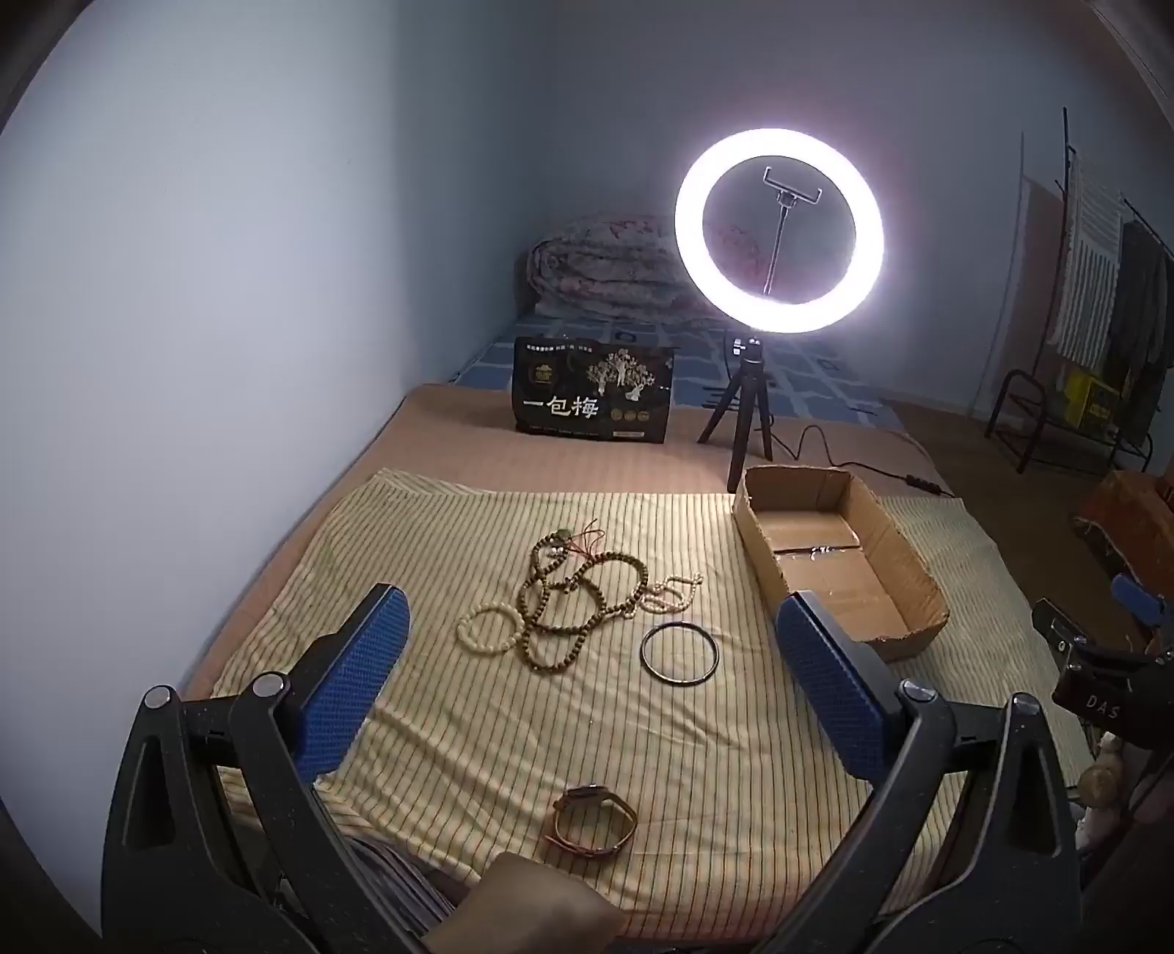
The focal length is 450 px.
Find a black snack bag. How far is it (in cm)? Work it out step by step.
Pixel: (572, 389)
Endpoints: (513, 383), (670, 395)
Size in the image = √((670 − 513)² + (395 − 383)²) = 157 px
Actual size ≈ 23.0 cm
Depth = focal length × actual size / size in the image = 450 × 23.0 / 157 = 65.9 cm
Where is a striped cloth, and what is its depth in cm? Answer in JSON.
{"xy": [462, 756], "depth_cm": 27.9}
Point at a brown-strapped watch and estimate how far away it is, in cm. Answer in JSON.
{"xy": [588, 793], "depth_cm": 24.7}
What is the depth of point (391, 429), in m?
0.671
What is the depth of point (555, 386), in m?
0.650
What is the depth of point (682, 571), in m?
0.455
